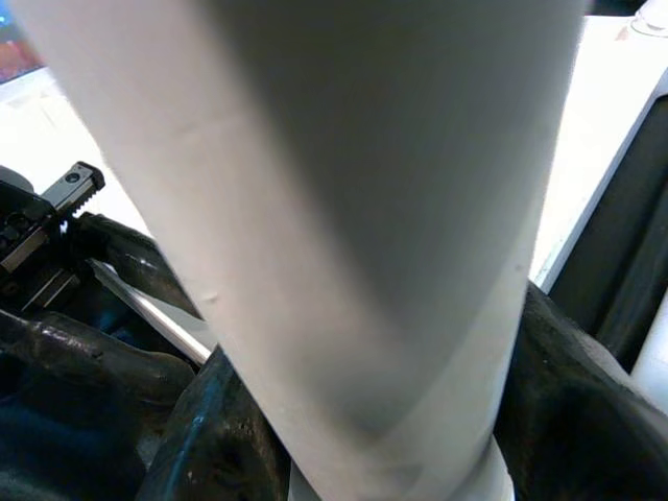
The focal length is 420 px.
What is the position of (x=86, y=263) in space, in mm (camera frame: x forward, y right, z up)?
(156, -92, -7)

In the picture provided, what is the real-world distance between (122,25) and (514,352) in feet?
0.21

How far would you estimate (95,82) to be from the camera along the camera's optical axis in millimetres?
42

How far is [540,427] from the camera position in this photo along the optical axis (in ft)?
0.19

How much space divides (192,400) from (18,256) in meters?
0.12

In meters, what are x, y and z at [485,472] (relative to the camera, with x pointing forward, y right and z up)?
(0.068, 0.025, -0.037)

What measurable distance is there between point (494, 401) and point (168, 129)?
0.189ft

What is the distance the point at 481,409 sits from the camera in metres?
0.06

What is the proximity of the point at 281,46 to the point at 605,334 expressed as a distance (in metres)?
0.16

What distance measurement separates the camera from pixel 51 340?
0.446 ft

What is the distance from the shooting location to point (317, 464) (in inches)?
2.47

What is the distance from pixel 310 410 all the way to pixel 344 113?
0.128 feet

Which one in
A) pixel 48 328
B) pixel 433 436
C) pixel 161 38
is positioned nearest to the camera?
pixel 161 38

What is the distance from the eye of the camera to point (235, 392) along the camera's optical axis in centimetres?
6.1

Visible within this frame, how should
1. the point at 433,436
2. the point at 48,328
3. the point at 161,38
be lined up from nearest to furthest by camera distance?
1. the point at 161,38
2. the point at 433,436
3. the point at 48,328

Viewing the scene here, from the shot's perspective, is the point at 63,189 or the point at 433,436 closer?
the point at 433,436

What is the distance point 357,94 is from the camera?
40 millimetres

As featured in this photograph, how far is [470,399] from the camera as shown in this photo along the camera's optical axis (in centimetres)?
5.9

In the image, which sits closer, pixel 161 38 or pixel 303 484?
pixel 161 38

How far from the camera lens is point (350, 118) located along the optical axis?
0.136 feet

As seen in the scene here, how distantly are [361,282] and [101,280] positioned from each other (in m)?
0.14

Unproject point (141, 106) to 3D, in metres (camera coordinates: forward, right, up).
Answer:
(0.041, -0.019, 0.013)

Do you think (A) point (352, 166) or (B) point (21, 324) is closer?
(A) point (352, 166)
